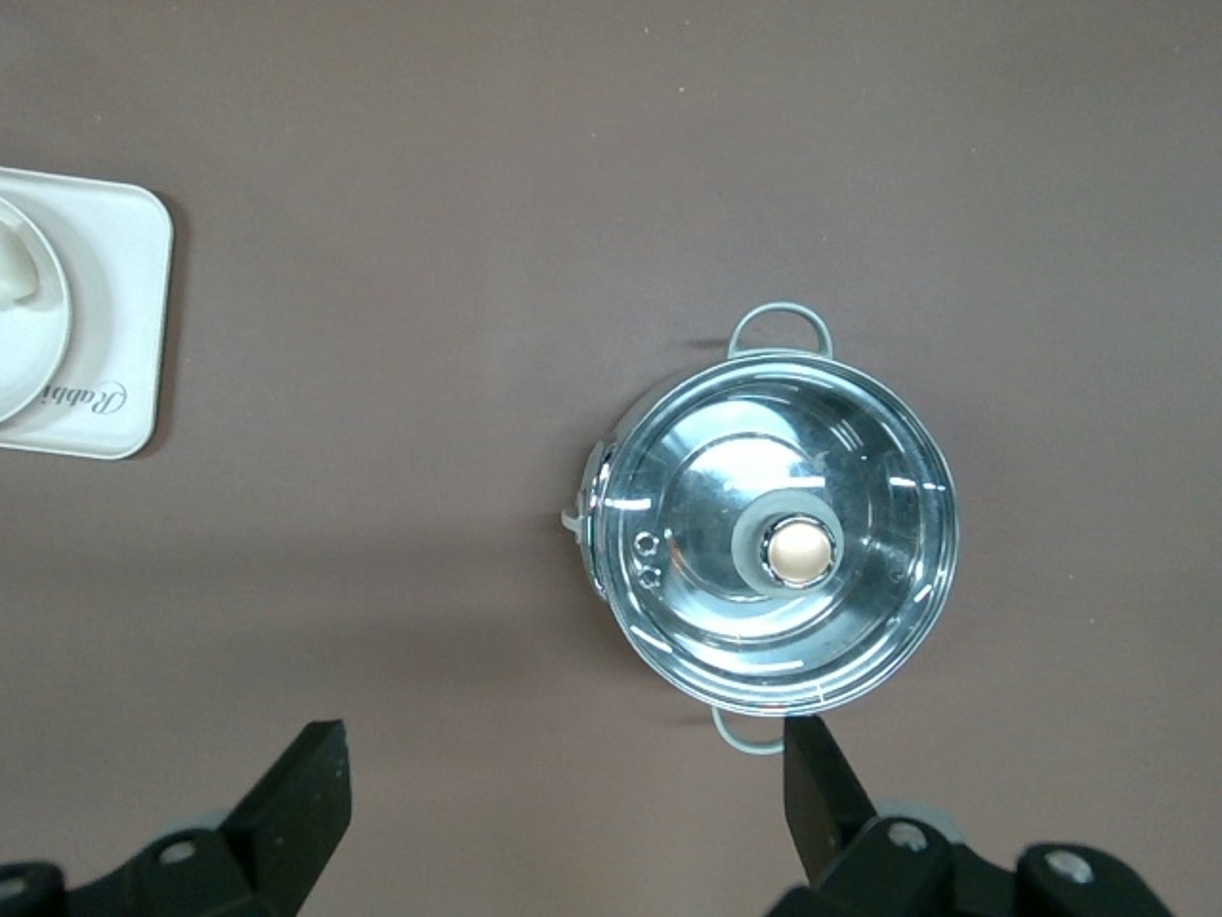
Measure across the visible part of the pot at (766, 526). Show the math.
Physical span ≈ 23.6 cm
Edge pixels: (632, 642), (915, 417)
Apparent span = sqrt((915 - 632)^2 + (642 - 417)^2) = 362 px
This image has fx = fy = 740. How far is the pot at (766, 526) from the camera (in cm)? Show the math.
Distance from the camera = focal length * physical span / apparent span = 740 * 23.6 / 362 = 48.2 cm
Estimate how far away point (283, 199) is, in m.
0.594
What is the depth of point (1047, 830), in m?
0.637
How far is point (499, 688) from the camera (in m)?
0.618
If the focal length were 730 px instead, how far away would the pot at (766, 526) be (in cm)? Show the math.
Distance from the camera = focal length * physical span / apparent span = 730 * 23.6 / 362 = 47.6 cm
